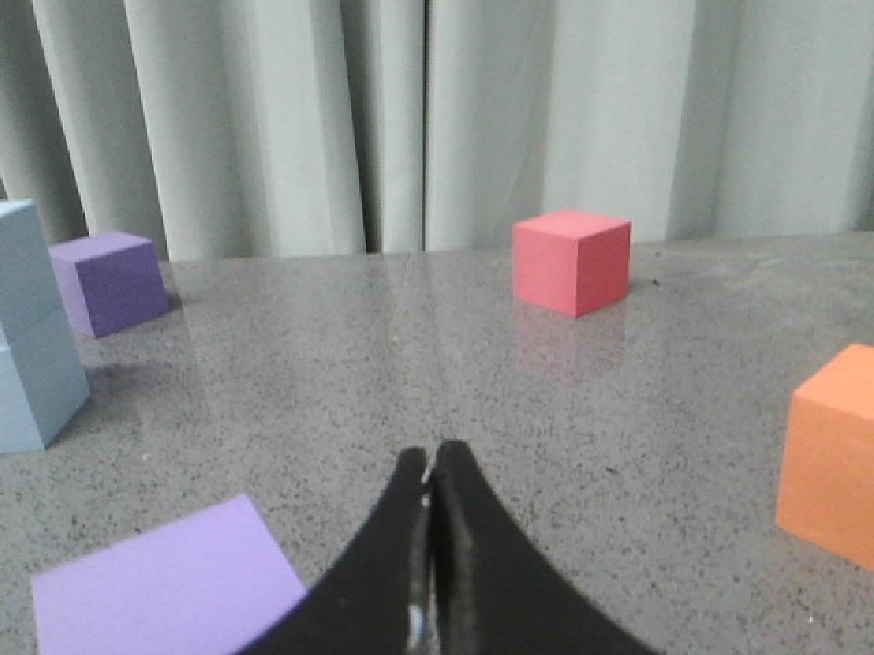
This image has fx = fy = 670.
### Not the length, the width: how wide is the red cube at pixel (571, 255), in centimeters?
Probably around 8.4 centimeters.

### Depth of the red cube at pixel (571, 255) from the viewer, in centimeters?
It's about 46.7 centimeters away.

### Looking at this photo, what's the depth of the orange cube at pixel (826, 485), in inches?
Around 9.9 inches.

